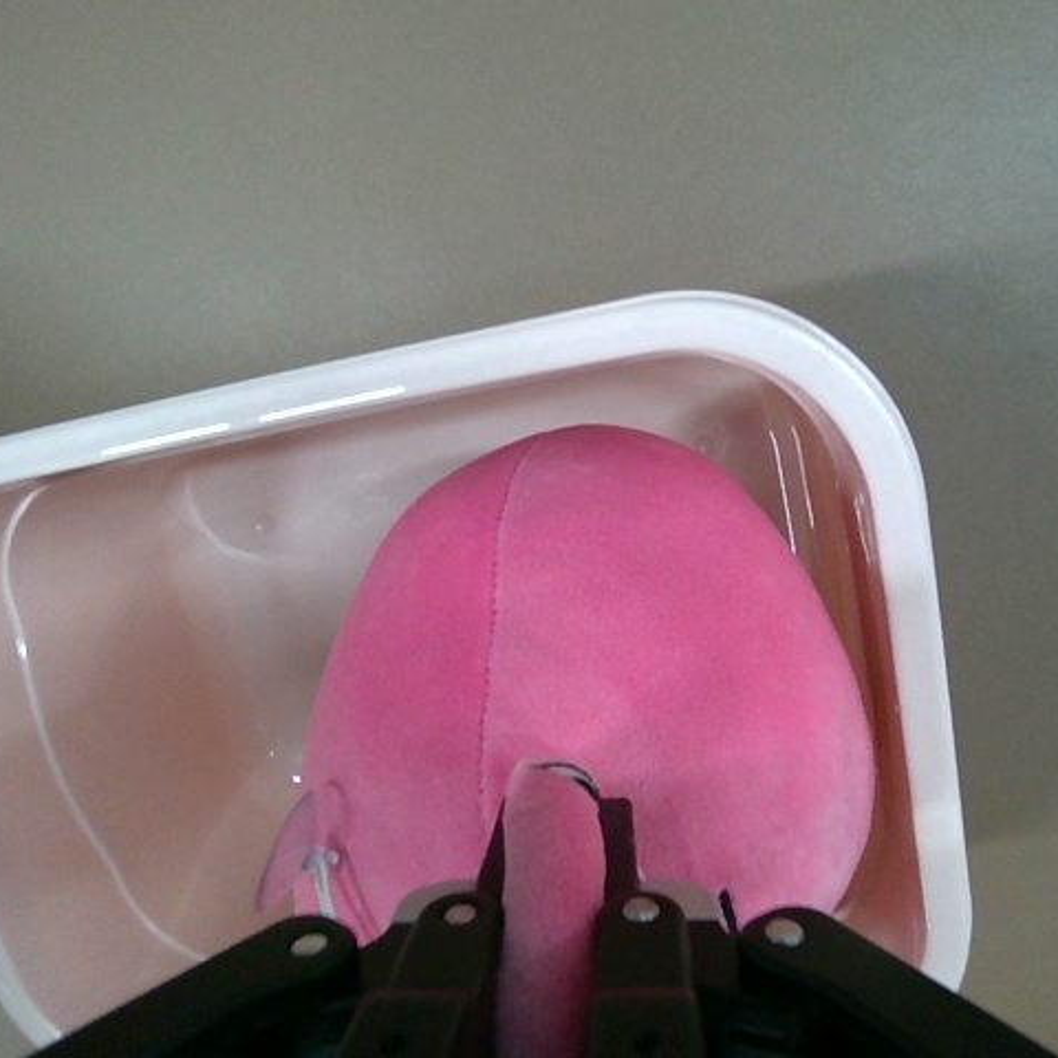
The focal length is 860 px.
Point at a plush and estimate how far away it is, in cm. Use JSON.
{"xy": [587, 600], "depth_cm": 18.2}
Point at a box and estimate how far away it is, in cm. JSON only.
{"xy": [137, 574], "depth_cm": 36.6}
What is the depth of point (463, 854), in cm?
15.8
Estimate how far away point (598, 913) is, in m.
0.119
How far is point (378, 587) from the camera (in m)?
0.214
